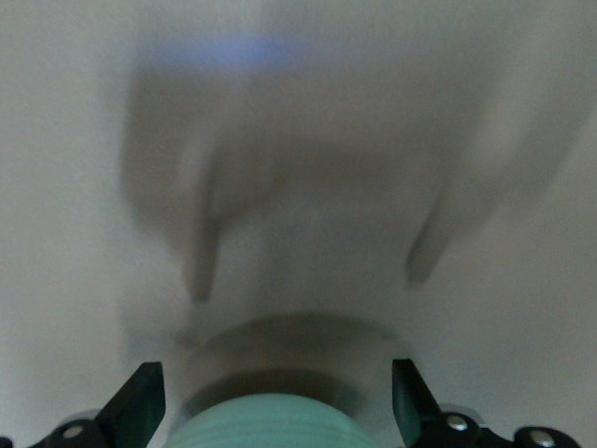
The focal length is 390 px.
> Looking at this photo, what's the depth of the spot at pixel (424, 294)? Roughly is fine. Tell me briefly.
About 0.17m.
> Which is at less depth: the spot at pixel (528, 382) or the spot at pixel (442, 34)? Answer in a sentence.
Pretty sure it's the spot at pixel (442, 34).
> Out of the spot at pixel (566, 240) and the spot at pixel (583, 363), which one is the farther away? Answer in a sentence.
It would be the spot at pixel (583, 363).
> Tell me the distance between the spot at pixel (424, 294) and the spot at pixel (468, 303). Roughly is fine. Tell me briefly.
Around 0.02m.
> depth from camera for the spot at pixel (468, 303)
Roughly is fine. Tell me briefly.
Roughly 0.18m from the viewpoint.
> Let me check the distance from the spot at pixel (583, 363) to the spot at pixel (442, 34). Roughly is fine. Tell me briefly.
Somewhere around 0.19m.
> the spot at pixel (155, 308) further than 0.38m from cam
no
